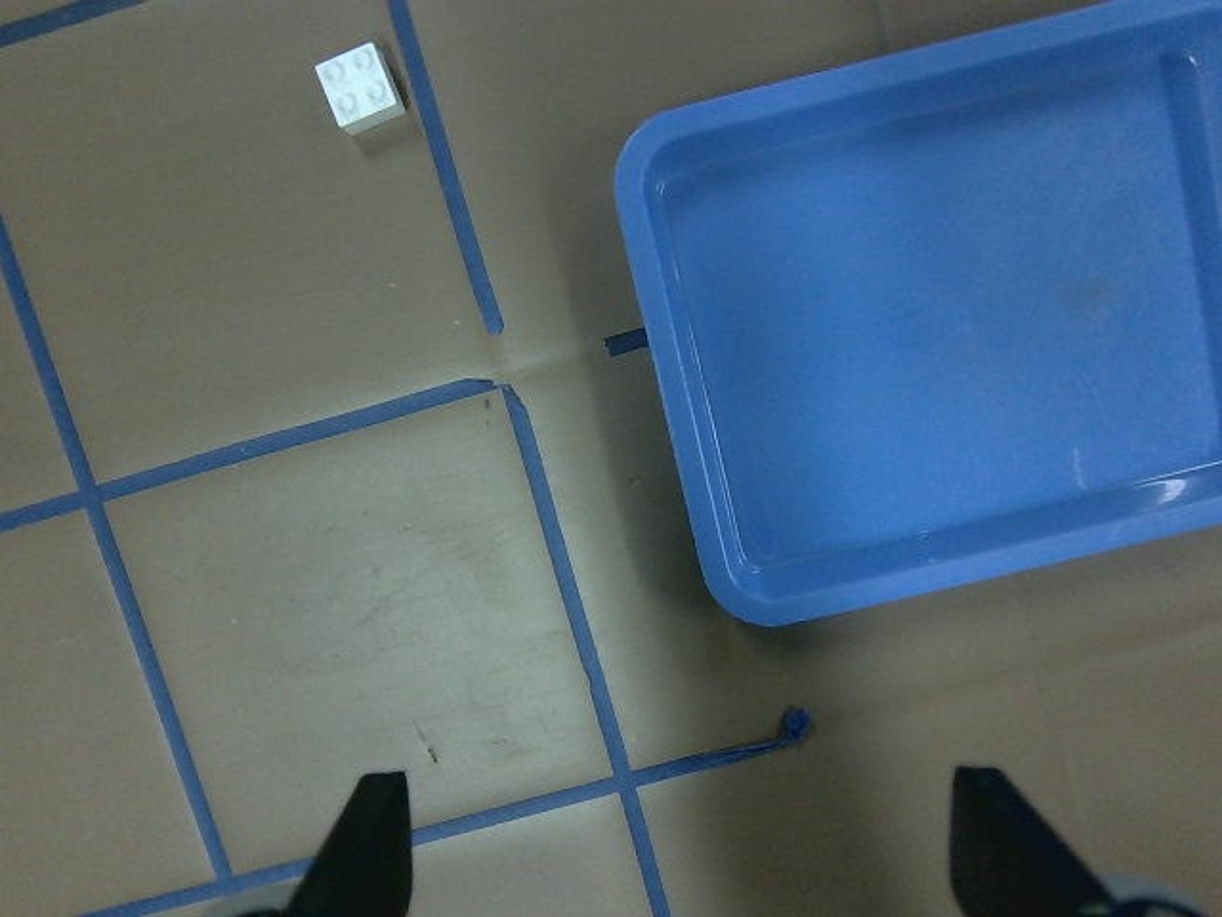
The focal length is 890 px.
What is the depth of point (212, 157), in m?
0.465
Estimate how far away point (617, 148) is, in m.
0.464
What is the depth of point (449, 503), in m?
0.487
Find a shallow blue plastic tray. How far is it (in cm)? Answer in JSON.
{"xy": [927, 268], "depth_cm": 46.9}
